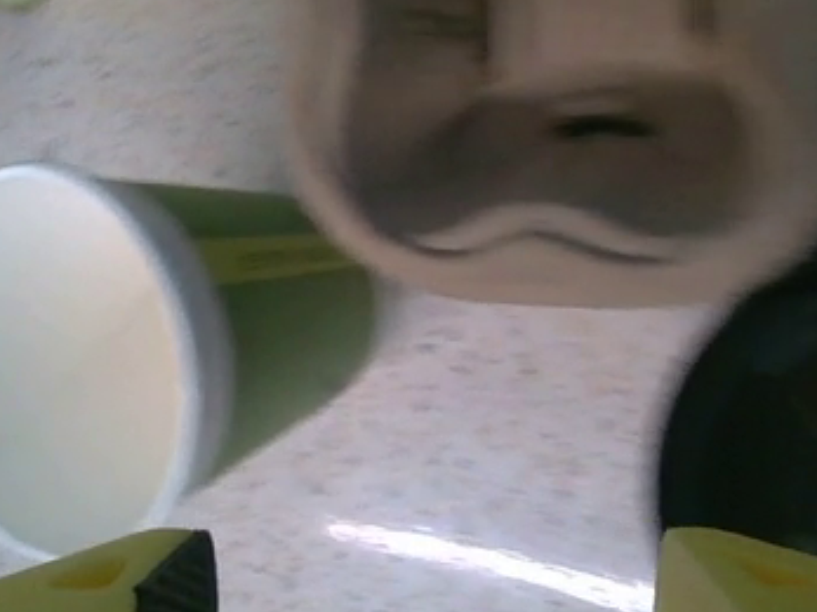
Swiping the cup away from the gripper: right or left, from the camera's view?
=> left
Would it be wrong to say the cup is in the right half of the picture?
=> yes
